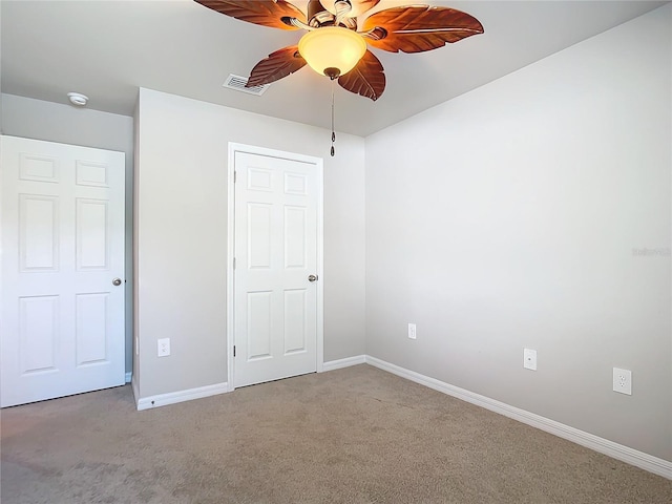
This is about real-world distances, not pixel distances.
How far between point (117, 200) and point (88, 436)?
1.86 meters

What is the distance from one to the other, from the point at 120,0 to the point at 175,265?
170 centimetres

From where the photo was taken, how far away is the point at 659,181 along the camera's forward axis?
1829 mm

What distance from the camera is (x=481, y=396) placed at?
2.63 meters

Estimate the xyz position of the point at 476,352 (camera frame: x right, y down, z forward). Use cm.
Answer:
(105, 75, 268)

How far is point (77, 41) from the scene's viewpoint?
6.77ft

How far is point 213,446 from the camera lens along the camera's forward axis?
2.09 meters

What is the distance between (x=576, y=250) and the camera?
214cm

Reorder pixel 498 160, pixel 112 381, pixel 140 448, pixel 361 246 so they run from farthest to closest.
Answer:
pixel 361 246 → pixel 112 381 → pixel 498 160 → pixel 140 448

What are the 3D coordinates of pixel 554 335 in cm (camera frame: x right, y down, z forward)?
(137, 52, 223)

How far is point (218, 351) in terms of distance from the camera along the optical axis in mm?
2943

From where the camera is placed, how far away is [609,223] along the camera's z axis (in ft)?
6.57

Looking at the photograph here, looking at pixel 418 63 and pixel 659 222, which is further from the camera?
pixel 418 63

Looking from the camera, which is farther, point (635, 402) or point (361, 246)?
point (361, 246)

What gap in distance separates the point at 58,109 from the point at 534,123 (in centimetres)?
365

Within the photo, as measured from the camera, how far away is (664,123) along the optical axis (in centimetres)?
181

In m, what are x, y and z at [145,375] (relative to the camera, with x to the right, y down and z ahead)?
(-1.41, 0.92, 2.64)

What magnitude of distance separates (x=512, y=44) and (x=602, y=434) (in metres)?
2.31

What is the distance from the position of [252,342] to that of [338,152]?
203 cm

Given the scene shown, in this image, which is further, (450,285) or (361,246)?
(361,246)

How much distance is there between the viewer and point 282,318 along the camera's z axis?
330 cm

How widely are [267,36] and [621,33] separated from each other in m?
1.95

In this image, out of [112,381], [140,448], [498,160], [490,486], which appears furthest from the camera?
[112,381]
